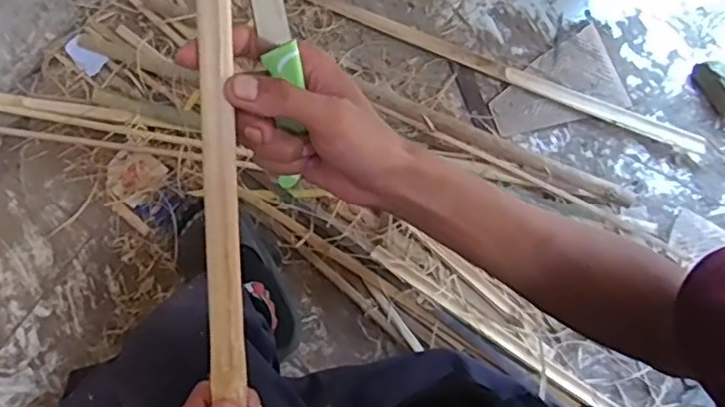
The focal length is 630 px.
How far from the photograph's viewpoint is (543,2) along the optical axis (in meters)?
1.260

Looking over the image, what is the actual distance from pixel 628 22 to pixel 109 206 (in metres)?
1.046

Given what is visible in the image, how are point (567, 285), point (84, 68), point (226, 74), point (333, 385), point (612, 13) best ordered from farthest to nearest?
1. point (612, 13)
2. point (84, 68)
3. point (333, 385)
4. point (567, 285)
5. point (226, 74)

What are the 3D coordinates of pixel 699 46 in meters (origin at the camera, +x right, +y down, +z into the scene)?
(0.657, -0.309, 1.243)

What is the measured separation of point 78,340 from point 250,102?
2.666 ft

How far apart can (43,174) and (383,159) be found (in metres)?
0.904

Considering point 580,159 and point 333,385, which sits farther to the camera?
point 580,159

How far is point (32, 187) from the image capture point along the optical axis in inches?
42.51

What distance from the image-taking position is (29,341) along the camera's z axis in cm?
99.8

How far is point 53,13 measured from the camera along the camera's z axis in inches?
44.69

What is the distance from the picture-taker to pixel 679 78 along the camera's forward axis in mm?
1208

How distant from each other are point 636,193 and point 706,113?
0.740ft

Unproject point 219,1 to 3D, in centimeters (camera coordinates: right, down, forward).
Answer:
(-7.8, -11.0, 33.4)

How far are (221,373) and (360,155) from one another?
0.496 feet

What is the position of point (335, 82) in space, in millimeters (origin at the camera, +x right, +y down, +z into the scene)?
(-17, -75, 385)

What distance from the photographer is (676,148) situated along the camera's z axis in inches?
45.46

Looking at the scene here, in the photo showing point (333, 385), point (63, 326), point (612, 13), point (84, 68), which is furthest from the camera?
point (612, 13)

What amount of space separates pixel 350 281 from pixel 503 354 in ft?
0.856

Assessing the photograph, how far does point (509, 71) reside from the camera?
1177mm

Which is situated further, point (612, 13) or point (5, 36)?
point (612, 13)

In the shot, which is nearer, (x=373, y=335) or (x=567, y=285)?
(x=567, y=285)

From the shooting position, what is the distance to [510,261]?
0.450 metres

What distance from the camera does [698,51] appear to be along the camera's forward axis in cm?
123.8
